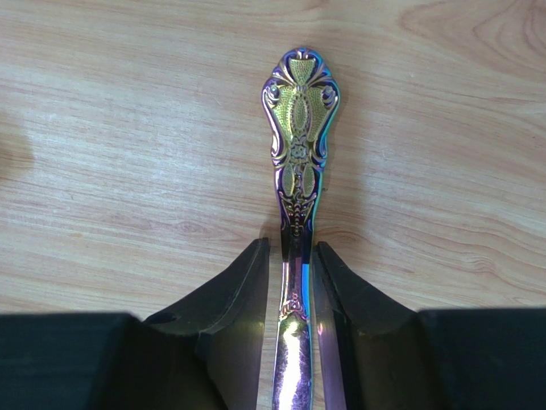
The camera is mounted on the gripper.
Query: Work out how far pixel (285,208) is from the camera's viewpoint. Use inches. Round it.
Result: 5 in
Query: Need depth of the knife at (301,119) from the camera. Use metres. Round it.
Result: 0.13 m
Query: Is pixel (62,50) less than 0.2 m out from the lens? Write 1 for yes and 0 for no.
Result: 1
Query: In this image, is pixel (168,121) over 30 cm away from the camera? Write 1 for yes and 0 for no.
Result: 0
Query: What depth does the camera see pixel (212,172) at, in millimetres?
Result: 142 mm
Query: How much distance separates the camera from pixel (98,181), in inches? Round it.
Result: 6 in
